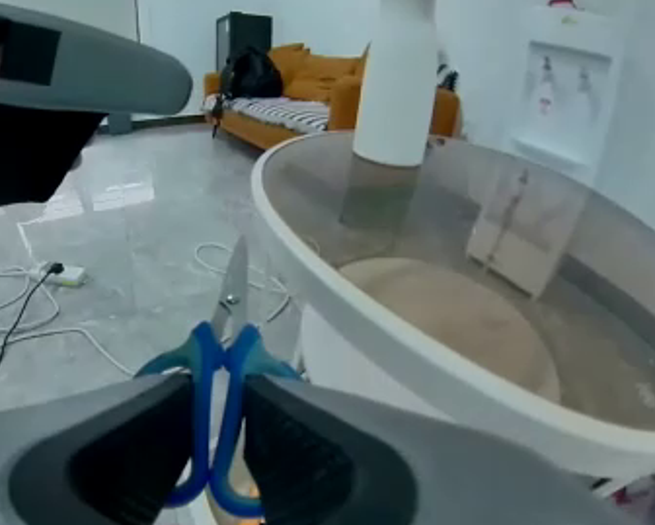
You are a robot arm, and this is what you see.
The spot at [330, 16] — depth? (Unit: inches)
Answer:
63.8
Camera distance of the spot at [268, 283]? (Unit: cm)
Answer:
83.1
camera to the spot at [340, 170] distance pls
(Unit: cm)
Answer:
35.6
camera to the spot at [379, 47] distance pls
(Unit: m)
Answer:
0.307
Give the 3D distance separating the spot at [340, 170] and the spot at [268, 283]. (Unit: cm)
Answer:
53.8
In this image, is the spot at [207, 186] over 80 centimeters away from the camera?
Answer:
Yes.
